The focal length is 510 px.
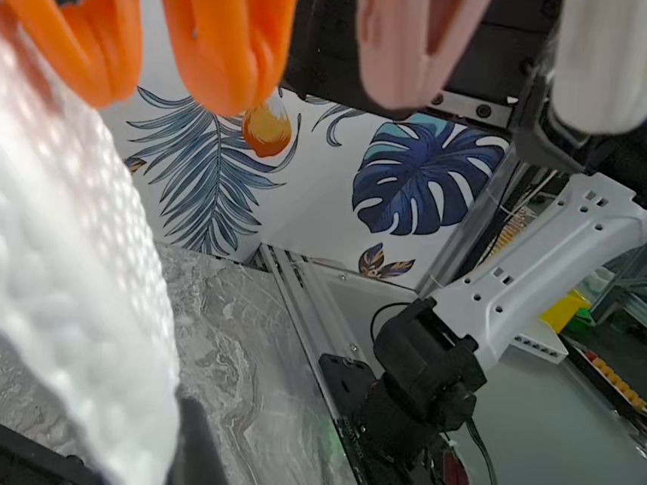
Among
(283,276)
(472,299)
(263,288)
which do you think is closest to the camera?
(472,299)

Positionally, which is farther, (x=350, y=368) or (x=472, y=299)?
(x=350, y=368)

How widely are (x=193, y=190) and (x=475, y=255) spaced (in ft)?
1.49

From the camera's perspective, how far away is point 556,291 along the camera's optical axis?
22.47 inches

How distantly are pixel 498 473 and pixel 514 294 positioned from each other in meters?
0.23

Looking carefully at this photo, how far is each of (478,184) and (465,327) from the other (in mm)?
390

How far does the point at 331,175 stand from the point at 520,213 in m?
0.29

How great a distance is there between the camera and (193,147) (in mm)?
693

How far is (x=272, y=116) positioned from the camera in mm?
710

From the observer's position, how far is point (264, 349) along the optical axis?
2.091ft

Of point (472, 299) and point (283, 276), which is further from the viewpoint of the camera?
point (283, 276)

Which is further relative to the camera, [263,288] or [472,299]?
[263,288]

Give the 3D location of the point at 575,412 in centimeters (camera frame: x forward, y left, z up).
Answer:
(90.3, -32.6, -20.8)

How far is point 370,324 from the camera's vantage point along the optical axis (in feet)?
2.63

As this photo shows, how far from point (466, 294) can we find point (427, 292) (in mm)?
398

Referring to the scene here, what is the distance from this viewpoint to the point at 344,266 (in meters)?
0.91

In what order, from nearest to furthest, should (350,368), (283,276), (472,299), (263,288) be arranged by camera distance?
(472,299)
(350,368)
(263,288)
(283,276)

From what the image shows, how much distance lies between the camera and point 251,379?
58.5 centimetres

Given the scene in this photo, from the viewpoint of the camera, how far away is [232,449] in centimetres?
50.1

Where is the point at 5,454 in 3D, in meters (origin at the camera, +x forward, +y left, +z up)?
(0.350, 0.230, -0.149)

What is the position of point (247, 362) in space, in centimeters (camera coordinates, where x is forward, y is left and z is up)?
(60.2, 9.0, -12.5)

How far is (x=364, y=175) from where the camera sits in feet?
2.68

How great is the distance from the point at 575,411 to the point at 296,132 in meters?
0.54
